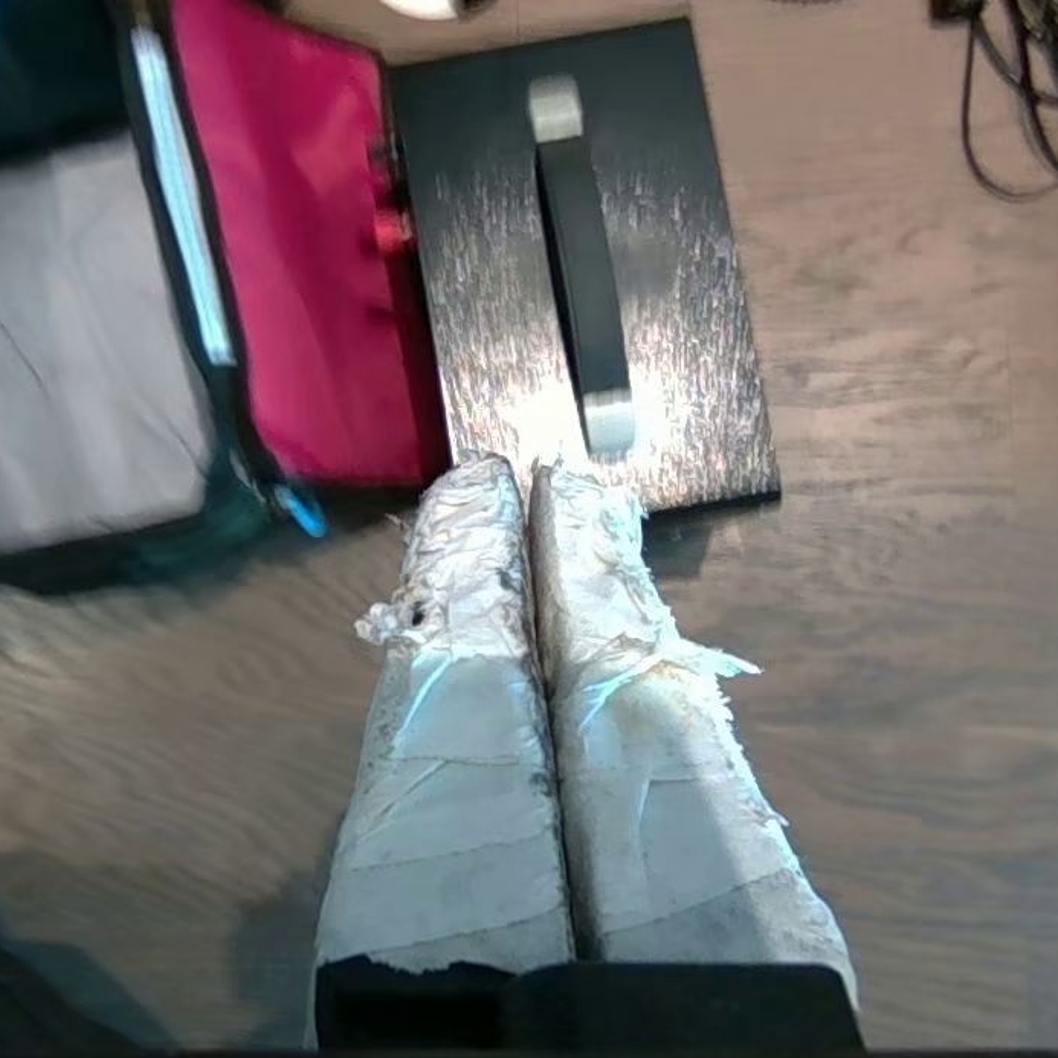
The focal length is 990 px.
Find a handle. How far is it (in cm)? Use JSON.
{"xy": [573, 203], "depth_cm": 47.8}
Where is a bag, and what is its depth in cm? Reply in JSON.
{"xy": [98, 299], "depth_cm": 62.4}
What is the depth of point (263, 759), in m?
0.603
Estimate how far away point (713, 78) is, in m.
0.626
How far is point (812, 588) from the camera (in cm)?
59.8
